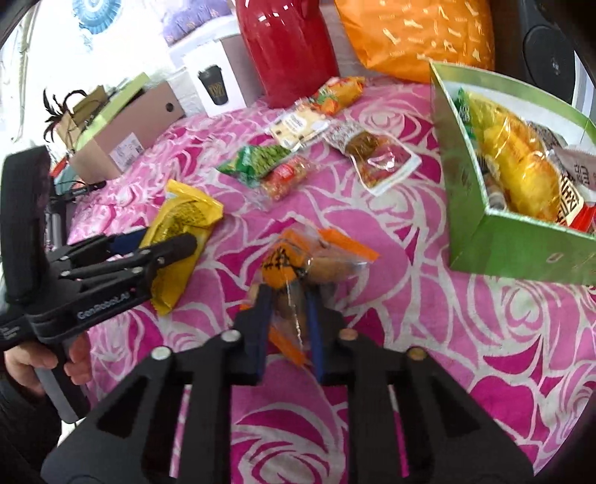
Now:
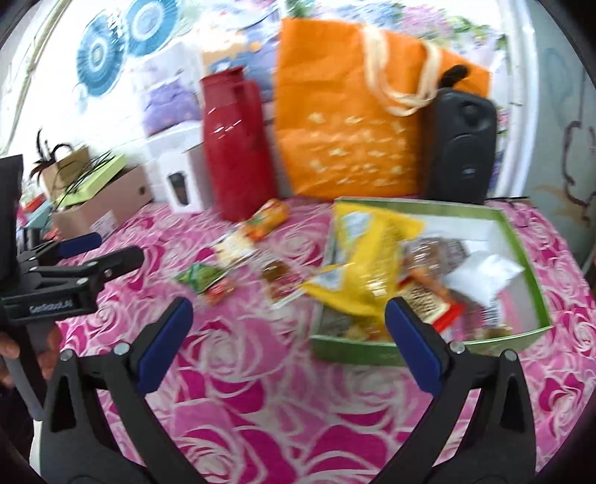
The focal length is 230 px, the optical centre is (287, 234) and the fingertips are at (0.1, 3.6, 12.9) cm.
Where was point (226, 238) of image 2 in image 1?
[284, 117]
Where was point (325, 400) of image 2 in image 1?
[470, 337]
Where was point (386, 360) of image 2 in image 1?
[546, 265]
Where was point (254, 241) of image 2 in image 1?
[325, 115]
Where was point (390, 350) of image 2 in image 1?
[567, 246]
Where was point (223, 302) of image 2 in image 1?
[292, 194]
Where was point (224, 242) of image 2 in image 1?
[282, 122]
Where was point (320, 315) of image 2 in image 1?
[482, 182]
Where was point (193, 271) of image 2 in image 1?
[244, 155]
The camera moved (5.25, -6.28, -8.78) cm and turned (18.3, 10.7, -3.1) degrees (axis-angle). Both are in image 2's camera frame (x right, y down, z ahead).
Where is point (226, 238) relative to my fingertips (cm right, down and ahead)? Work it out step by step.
Same point in image 1: (284, 117)
Lens distortion: too large to triangulate
Depth ~ 36.6 cm
Right of the camera ~ -10.0 cm
Down from the camera ~ 0.7 cm
Offset = (right, down, depth) - fingertips = (-10.0, 0.7, 36.6) - (0.1, 3.6, 12.9) = (-10.1, -2.9, 23.7) cm
Between the fingers? no
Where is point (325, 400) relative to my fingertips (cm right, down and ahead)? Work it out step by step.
Same point in image 1: (470, 337)
Lens distortion: too large to triangulate
Depth ~ 17.4 cm
Right of the camera ~ 3.6 cm
Down from the camera ~ 15.9 cm
Offset = (right, down, depth) - fingertips = (3.6, 15.9, 17.4) - (0.1, 3.6, 12.9) = (3.5, 12.3, 4.5) cm
Between the fingers? no
